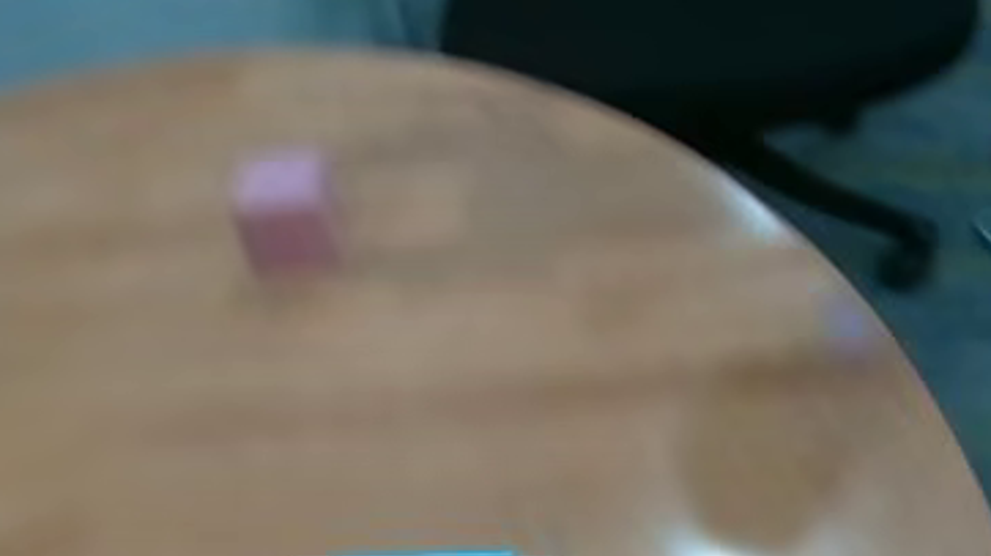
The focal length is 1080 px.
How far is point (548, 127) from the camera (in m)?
0.418
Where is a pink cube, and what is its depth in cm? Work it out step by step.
Pixel: (288, 223)
Opposite edges: (275, 155), (294, 269)
Span in pixels = √((294 − 275)² + (269 − 155)²) = 116 px
Actual span ≈ 4.1 cm
Distance from the camera = focal length × actual span / span in pixels = 1080 × 4.1 / 116 = 38.2 cm
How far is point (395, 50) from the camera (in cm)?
147.4
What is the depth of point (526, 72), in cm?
106.6
